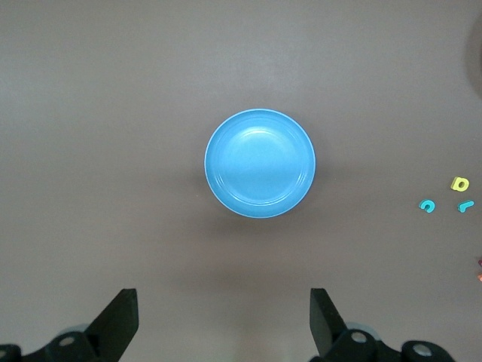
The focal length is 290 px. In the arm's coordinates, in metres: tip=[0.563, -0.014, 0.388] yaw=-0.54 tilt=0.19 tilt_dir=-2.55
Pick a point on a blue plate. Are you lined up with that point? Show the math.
Blue plate: at (260, 154)
Where the gripper would land: (254, 163)
Gap right in the image ≈ 0.011 m
Gap up in the image ≈ 0.017 m
Image right, in the arm's axes = (cos(yaw), sin(yaw)) = (cos(-0.54), sin(-0.54)) = (0.858, -0.514)
Image up, in the arm's axes = (-sin(yaw), cos(yaw)) = (0.514, 0.858)
Move = gap right × image right + gap up × image up = 0.011 × (0.858, -0.514) + 0.017 × (0.514, 0.858) = (0.018, 0.009) m
Target = tip + move = (0.563, -0.014) + (0.018, 0.009) = (0.581, -0.005) m
Length of the move = √(0.018² + 0.009²) = 0.02012 m
Lined up (within 0.02 m)? 0.02012 ≥ 0.02, so no
